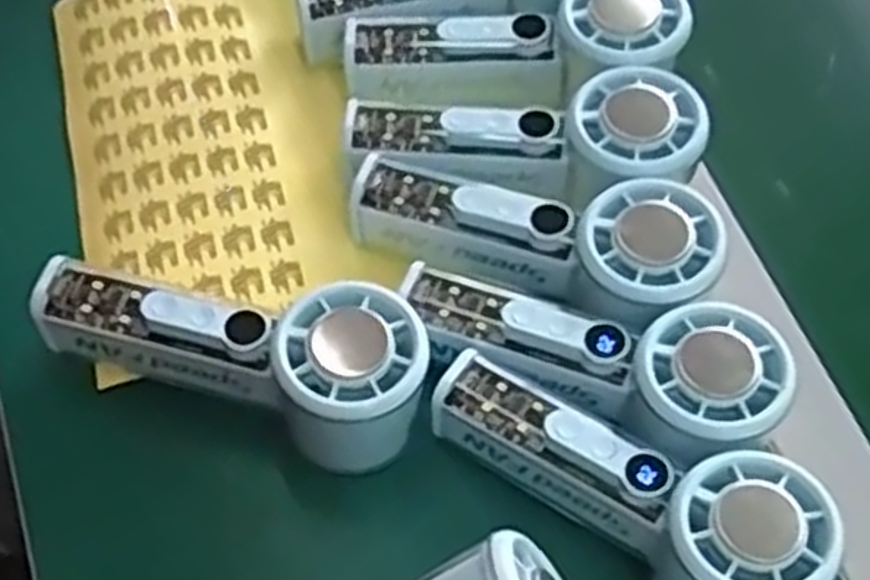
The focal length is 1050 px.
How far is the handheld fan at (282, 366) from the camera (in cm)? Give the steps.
Edge pixels: (50, 258), (415, 418)
Physical size ≈ 15.8 cm
Size in the image = sqrt((415 - 50)^2 + (418 - 258)^2) = 399 px
Distance = focal length * physical size / size in the image = 1050 * 15.8 / 399 = 41.6 cm
